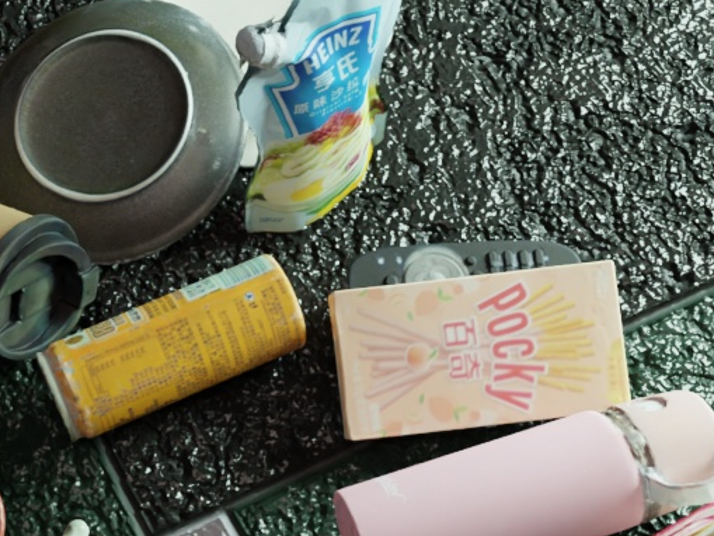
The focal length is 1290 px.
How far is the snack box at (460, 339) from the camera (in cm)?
71.7
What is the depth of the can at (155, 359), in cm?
72.7
